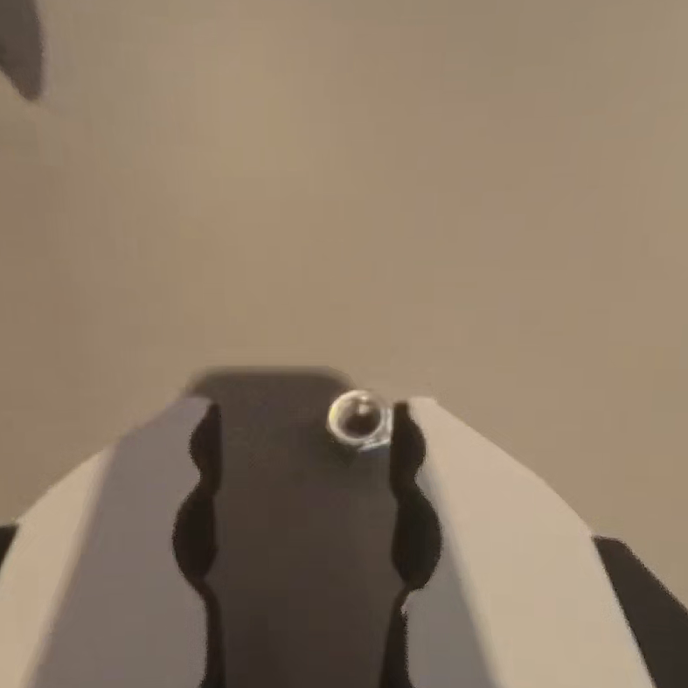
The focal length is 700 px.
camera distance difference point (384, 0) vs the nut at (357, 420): 5 centimeters
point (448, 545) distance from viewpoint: 9 centimeters
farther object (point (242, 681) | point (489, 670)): point (242, 681)
